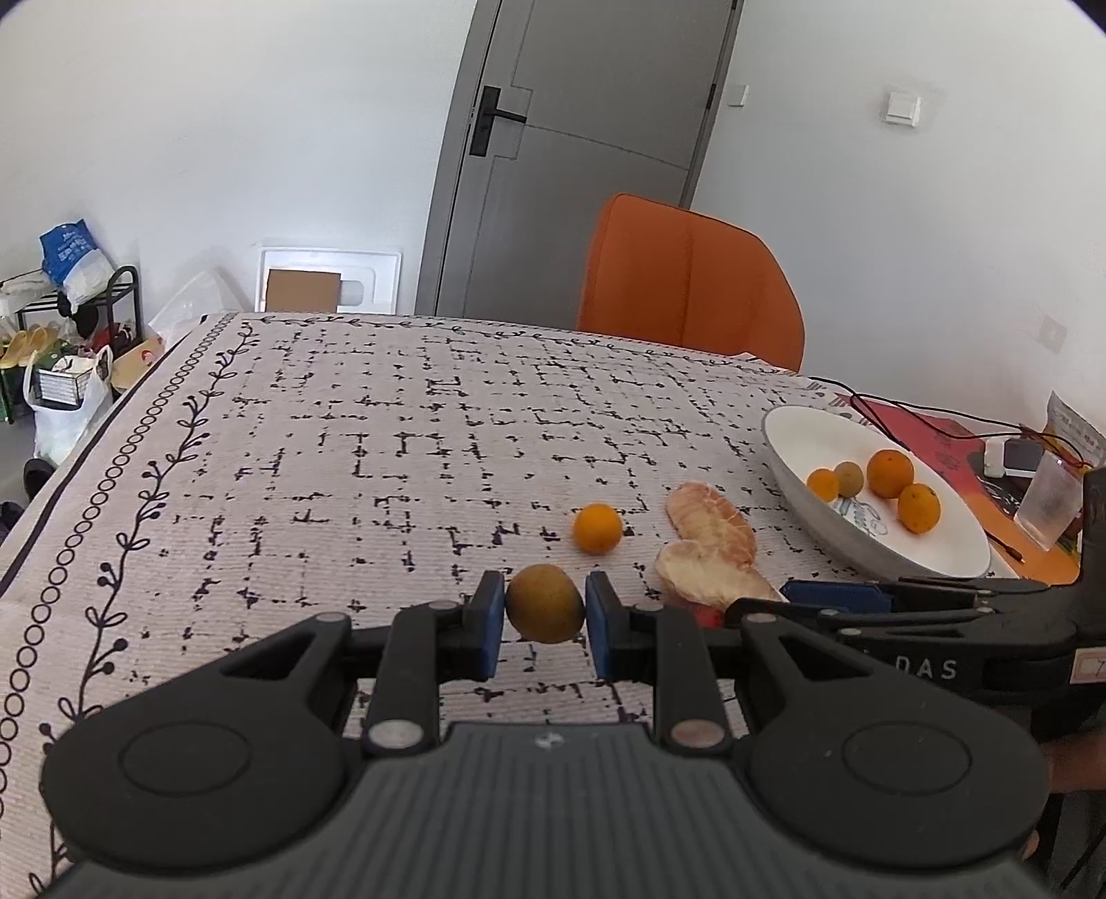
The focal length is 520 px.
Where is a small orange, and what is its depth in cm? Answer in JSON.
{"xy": [596, 529], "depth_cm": 23.9}
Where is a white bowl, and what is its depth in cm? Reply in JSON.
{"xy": [869, 548], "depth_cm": 24.4}
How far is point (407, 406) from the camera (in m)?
0.32
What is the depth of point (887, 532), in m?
0.32
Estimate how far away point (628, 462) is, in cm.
31.6
